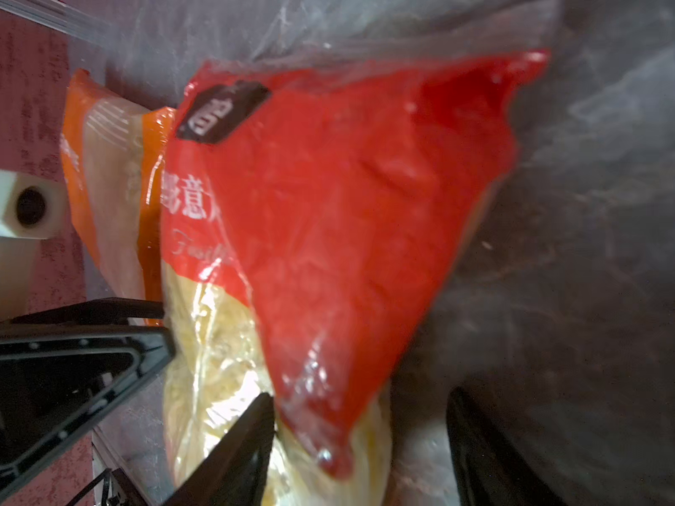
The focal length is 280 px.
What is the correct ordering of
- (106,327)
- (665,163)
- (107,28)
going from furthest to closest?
(107,28), (106,327), (665,163)

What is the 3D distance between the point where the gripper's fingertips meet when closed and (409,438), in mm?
31

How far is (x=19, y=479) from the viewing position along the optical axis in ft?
0.405

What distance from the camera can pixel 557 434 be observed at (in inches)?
3.00

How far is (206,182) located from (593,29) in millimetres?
115

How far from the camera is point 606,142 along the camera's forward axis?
6.5 centimetres

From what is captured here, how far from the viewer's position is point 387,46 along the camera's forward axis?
10.4 cm

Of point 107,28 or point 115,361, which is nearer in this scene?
point 115,361

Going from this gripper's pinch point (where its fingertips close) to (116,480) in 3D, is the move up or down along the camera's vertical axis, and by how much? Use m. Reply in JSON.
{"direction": "down", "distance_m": 0.231}

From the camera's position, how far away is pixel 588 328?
0.230 feet

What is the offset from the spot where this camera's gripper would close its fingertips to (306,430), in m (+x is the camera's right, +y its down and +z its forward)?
(-0.014, -0.002, -0.015)

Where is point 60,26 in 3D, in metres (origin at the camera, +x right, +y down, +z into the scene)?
(-0.534, -0.413, 0.582)

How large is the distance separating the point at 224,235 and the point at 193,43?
0.192m

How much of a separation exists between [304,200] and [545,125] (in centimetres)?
6.8

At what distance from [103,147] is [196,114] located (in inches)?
7.59

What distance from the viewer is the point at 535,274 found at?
0.077 m

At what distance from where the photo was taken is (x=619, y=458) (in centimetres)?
6.8

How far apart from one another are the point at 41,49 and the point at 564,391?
890mm

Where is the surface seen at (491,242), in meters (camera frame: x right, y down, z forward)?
(0.048, -0.003, 0.084)

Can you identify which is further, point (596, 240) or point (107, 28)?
point (107, 28)

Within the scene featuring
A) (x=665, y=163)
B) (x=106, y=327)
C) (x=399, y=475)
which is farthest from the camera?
(x=106, y=327)

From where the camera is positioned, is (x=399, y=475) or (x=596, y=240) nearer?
(x=596, y=240)

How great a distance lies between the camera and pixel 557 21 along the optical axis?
70 millimetres

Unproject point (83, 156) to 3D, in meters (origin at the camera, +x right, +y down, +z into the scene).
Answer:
(-0.224, -0.081, 0.268)

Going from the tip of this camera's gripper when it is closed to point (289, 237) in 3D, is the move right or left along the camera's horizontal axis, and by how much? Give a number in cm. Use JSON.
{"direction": "left", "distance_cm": 1.8}

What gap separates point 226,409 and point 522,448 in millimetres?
100

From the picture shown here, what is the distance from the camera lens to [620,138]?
0.207 ft
